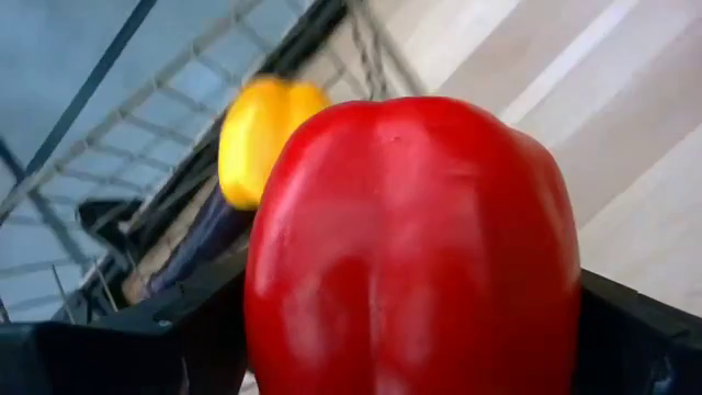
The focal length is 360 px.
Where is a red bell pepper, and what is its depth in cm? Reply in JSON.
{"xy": [411, 241], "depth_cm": 6.3}
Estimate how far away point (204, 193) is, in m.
0.320
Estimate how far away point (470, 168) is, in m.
0.065
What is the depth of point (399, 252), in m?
0.063
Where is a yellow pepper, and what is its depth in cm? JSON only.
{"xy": [258, 138], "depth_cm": 19.6}
